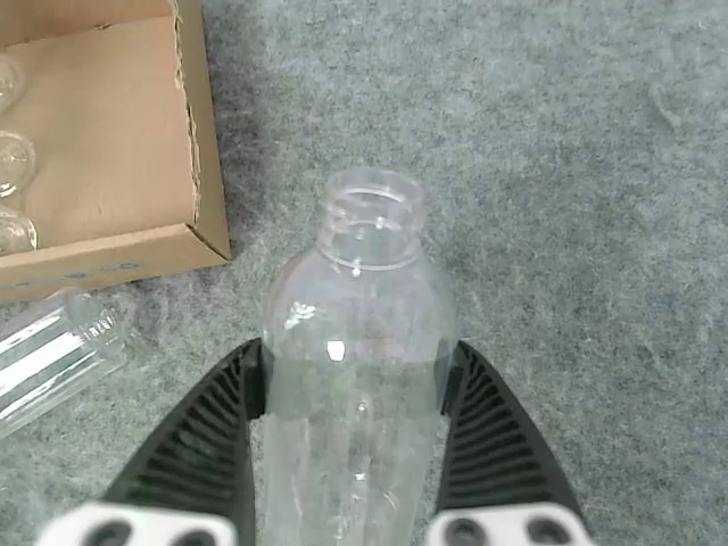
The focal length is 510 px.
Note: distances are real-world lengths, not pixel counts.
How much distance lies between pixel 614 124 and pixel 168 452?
23.7cm

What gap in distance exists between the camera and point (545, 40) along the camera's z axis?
0.26m

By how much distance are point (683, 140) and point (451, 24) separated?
4.91 inches

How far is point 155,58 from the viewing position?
10.69 inches

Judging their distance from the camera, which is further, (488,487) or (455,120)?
(455,120)

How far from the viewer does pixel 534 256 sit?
0.23 meters

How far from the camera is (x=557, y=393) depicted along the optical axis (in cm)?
22.5

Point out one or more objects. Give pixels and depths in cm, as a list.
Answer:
- box (126, 137): 26.4 cm

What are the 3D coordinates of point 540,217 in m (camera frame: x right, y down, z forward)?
(0.077, -0.026, 0.238)

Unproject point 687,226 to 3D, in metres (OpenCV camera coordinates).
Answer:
(0.141, -0.021, 0.233)

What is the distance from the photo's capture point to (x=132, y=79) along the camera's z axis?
10.62 inches

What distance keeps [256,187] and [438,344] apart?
0.15 m

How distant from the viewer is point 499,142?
247mm

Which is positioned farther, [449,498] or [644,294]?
[644,294]

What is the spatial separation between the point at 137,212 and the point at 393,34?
0.16 m

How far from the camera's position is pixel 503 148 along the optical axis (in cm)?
24.6

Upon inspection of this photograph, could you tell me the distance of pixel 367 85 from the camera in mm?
258
